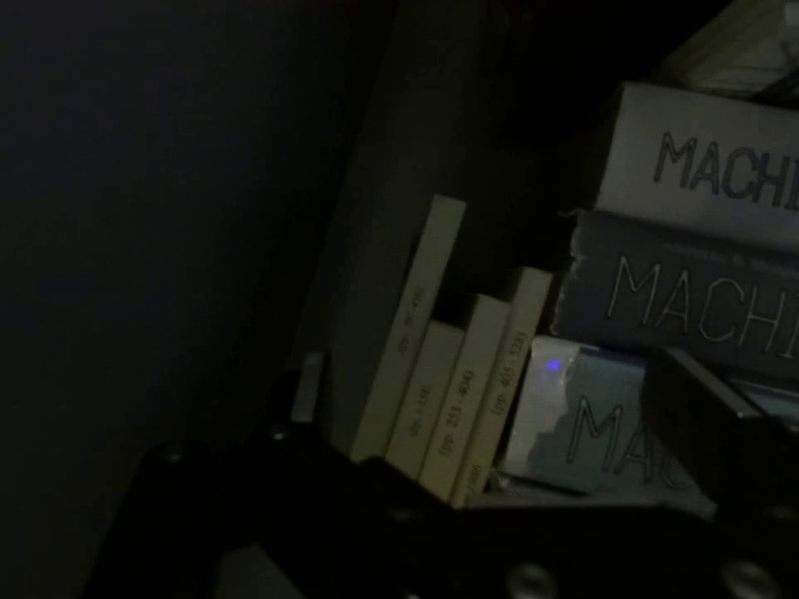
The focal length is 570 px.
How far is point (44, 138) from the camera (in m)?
0.089
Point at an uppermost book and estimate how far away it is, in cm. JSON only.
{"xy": [782, 180], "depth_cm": 16.3}
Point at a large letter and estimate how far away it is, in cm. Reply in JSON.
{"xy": [623, 263], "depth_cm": 16.3}
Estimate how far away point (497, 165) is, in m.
0.327
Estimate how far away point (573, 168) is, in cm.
21.4
